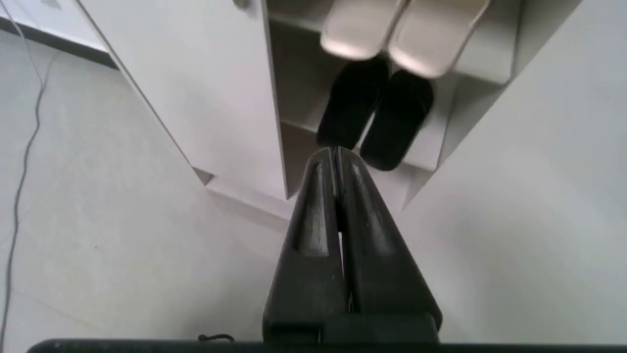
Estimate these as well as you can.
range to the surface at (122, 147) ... 41.9 inches
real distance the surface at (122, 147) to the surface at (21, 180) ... 12.7 inches
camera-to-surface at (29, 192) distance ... 39.4 inches
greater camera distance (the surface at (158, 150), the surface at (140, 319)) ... the surface at (158, 150)
